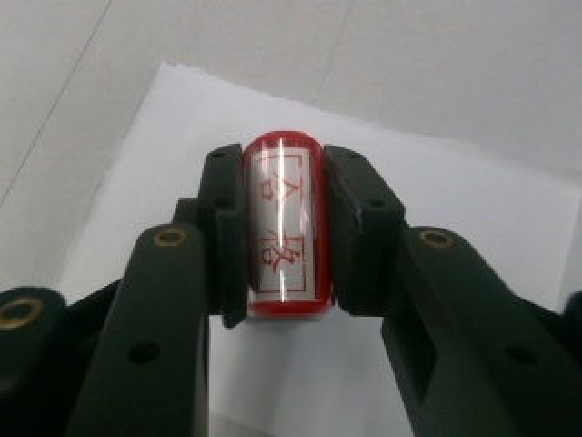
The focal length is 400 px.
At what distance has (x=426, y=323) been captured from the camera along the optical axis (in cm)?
7.0

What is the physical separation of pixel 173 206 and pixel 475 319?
9.9 cm

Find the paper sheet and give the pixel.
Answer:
(451, 226)

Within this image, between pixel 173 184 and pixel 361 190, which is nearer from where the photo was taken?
pixel 361 190

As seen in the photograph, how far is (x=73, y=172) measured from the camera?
134 millimetres

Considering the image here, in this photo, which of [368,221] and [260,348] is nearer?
[368,221]

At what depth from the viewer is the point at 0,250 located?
12.7 cm

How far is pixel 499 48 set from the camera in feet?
0.516

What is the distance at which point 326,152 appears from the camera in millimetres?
113

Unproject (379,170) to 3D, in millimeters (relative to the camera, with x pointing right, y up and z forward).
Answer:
(30, 17, 140)

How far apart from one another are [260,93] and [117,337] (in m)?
0.111

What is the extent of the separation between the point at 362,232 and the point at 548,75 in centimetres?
12.1

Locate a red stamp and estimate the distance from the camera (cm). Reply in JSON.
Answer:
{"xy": [284, 226], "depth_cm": 10.1}

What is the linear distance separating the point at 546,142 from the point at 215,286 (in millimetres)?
130

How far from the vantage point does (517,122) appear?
15.0 centimetres

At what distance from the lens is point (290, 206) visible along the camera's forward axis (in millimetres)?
103

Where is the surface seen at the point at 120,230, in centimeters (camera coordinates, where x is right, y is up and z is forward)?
(-5.8, -0.4, 12.9)

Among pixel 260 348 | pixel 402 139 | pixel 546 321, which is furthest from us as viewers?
pixel 402 139

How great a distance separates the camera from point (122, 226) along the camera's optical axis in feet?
0.425
